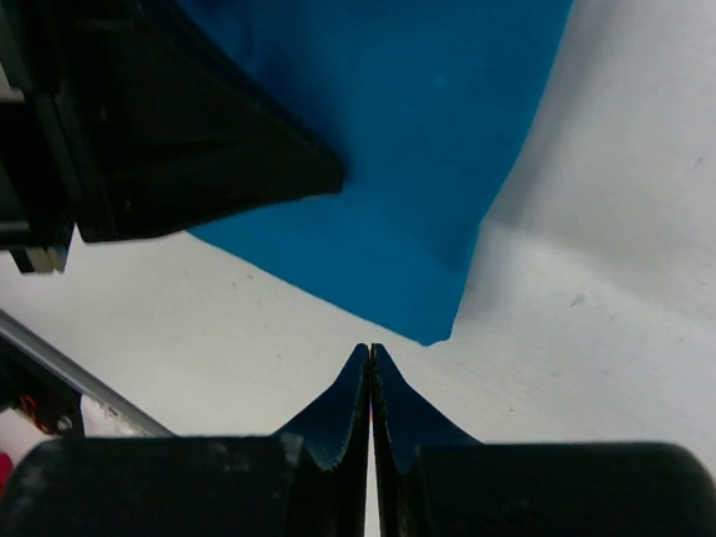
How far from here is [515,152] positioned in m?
0.179

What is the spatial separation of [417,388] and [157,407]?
0.235 metres

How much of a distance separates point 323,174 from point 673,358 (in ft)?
0.499

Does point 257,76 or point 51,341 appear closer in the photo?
point 257,76

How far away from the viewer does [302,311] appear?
0.876 ft

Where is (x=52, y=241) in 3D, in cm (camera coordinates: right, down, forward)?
(-8.1, -0.7, 13.2)

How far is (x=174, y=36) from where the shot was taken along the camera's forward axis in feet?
0.419

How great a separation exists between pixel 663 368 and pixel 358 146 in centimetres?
15.2

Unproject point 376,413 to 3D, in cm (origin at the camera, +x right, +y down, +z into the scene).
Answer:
(0.4, 2.9, 9.8)

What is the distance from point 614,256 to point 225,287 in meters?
0.205

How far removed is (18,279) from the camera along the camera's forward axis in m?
0.403

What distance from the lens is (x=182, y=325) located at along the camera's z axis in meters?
0.324

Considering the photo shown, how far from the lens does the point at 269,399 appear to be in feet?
1.029

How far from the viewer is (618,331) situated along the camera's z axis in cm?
19.0

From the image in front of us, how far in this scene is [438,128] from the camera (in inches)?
7.28

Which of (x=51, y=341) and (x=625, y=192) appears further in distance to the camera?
(x=51, y=341)

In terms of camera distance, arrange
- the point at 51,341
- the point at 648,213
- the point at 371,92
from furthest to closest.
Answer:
1. the point at 51,341
2. the point at 371,92
3. the point at 648,213

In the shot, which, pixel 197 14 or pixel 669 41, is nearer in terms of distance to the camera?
pixel 669 41

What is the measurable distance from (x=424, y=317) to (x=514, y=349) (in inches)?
1.67

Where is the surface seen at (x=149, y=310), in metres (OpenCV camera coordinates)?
(-0.140, 0.028, 0.333)

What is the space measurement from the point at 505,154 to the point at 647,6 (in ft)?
0.199

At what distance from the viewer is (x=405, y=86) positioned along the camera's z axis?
0.184 m

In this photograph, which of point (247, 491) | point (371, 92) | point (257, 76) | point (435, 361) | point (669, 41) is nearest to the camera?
point (247, 491)
